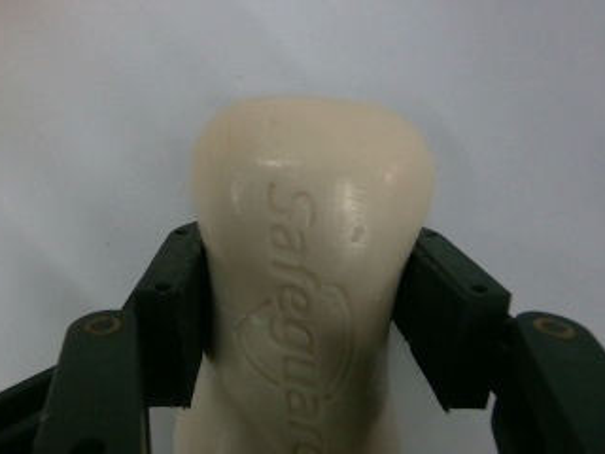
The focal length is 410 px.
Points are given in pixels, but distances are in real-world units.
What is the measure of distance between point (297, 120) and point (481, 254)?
0.068 meters

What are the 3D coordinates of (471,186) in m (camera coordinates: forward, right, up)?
(0.110, 0.043, 0.011)

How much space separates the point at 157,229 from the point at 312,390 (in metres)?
0.059

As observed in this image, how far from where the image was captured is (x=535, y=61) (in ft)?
0.355

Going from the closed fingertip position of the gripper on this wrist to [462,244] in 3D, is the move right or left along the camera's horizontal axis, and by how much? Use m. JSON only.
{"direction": "right", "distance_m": 0.042}

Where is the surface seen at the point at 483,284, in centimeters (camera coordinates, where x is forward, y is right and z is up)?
(7.2, 3.0, -1.0)

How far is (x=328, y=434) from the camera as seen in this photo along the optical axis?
72 mm

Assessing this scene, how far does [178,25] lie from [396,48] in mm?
55

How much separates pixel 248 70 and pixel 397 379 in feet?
0.294

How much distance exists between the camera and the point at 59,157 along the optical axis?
10.1 cm

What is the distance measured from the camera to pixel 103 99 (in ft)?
0.330

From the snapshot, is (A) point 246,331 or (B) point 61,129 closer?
(A) point 246,331

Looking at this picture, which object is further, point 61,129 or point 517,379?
point 61,129

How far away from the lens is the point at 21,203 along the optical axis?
102 millimetres

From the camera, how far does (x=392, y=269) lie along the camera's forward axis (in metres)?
0.077

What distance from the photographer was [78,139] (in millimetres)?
101

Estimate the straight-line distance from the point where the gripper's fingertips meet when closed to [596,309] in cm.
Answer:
8.0

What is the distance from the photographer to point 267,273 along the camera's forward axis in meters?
0.069

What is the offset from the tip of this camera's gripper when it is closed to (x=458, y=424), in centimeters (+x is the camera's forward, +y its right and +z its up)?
(0.3, 4.3, -4.7)

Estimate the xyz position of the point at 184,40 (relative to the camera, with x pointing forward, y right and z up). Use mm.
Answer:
(101, -30, 47)

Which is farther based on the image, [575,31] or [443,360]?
[575,31]

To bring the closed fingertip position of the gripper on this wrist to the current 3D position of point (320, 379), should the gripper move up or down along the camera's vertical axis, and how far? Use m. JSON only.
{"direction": "down", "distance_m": 0.020}

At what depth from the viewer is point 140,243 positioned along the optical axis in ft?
0.344

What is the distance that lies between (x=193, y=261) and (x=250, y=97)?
0.050 meters
